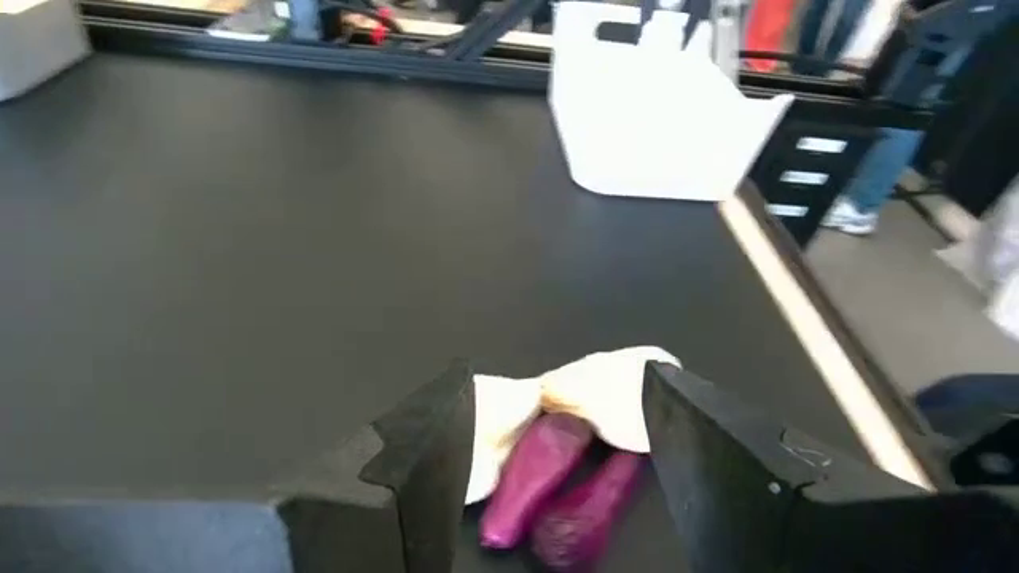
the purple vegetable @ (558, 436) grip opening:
2 centimetres.
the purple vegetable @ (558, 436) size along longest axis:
5 centimetres.
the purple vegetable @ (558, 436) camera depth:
19 centimetres.
